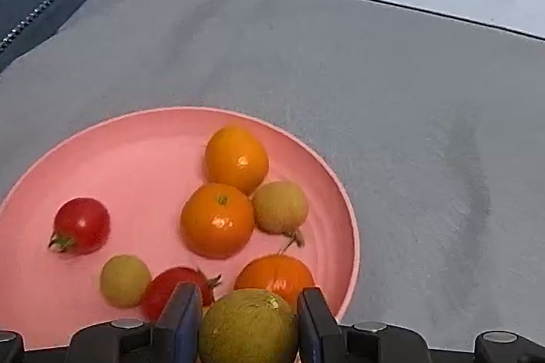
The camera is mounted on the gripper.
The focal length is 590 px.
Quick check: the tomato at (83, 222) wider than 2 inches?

No.

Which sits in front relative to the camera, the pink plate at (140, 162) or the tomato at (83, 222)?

The tomato.

